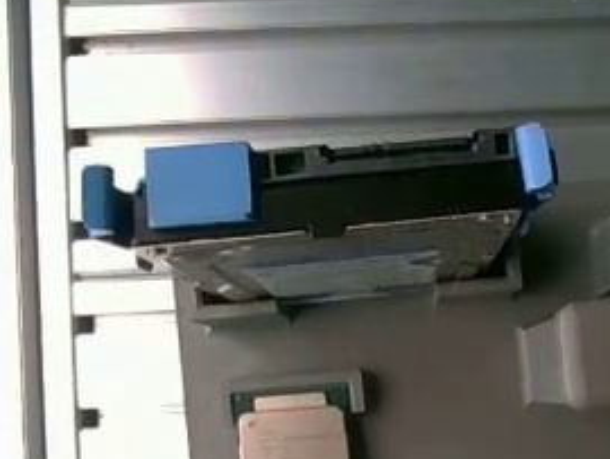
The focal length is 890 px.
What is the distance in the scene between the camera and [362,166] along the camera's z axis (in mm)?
232

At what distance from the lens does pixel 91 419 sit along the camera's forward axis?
0.389 m

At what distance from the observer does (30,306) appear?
1.310ft

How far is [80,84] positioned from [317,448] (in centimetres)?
18.9

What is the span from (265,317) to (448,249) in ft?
0.407

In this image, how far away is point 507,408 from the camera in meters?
0.359

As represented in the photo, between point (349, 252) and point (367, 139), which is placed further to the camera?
point (367, 139)

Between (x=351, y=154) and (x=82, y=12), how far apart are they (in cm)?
22.6

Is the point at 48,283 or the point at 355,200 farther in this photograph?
the point at 48,283

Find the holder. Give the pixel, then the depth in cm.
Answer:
(434, 417), 36.1 cm

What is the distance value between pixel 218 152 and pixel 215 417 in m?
0.172

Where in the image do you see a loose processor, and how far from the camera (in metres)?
[292,453], 0.352 metres

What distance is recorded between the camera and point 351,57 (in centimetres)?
40.2

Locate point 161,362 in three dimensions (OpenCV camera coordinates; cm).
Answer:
(-6.0, 5.7, 38.6)

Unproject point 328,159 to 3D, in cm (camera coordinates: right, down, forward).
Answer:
(0.7, -1.7, 23.3)

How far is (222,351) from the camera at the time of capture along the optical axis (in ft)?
1.236

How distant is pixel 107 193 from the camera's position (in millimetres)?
227

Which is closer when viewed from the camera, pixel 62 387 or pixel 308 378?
pixel 308 378

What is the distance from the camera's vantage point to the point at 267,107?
0.401 meters
